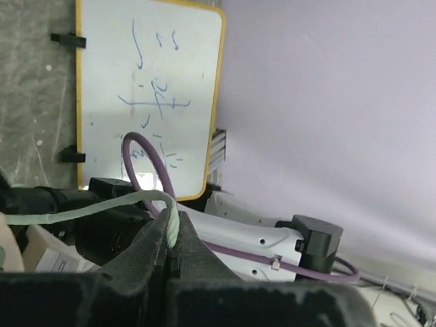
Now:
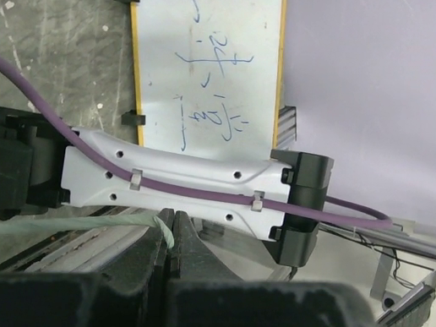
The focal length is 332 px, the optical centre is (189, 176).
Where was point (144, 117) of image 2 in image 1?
[84, 155]
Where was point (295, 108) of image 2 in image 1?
[225, 132]
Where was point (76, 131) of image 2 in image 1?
moved
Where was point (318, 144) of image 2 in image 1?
[245, 165]
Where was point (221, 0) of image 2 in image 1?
[164, 50]
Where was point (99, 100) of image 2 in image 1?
[39, 137]
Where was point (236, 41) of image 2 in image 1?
[175, 88]
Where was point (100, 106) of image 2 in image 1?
[39, 142]
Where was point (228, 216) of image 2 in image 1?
moved
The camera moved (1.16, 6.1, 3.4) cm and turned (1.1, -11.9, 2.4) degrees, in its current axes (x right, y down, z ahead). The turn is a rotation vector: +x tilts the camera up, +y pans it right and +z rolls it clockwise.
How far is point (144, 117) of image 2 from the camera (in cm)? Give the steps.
Match in image 1: (84, 155)
Lens distortion: small
Without the rotation = (84, 155) rotated by (-1.1, 11.9, -2.4) degrees = (156, 165)
Disparity in y = 165 - 117 = 48 px
Pixels from centre = 165 - 176 = -11 px
Depth = (focal length · move down - pixels from centre · move ahead) / disparity = (332 · 6.1 - (-11) · 3.4) / 48 = (2025.2 - (-37.4)) / 48 = 2062.6 / 48 = 43.0 cm
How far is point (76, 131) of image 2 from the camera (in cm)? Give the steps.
Match in image 1: it moved, so can't triangulate
Depth by eye ≈ 25.5 cm
